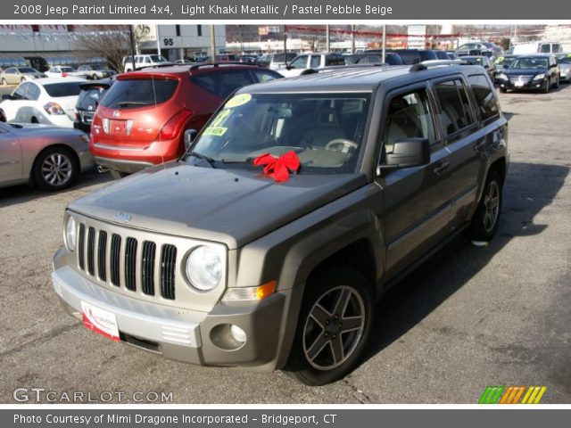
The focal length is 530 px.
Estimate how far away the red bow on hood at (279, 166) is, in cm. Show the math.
Edge pixels: (253, 164), (300, 159)
True span ≈ 31.5 cm
Span in pixels = √((300 − 253)² + (164 − 159)²) = 47 px
Depth = focal length × true span / span in pixels = 530 × 31.5 / 47 = 355.2 cm
